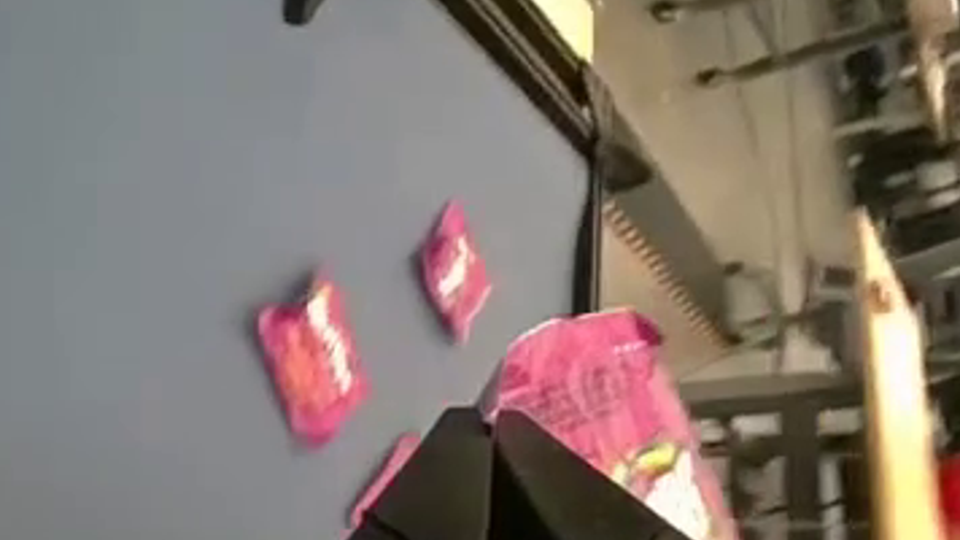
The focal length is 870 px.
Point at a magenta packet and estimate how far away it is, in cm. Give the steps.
Location: (311, 360)
Endpoints: (295, 303), (335, 432)
Size in the image = √((335 − 295)² + (432 − 303)²) = 135 px
True size ≈ 7.6 cm
Depth = focal length × true size ÷ size in the image = 870 × 7.6 ÷ 135 = 49.0 cm
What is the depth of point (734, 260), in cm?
411.9
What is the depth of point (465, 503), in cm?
7.7
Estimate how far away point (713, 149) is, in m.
4.09
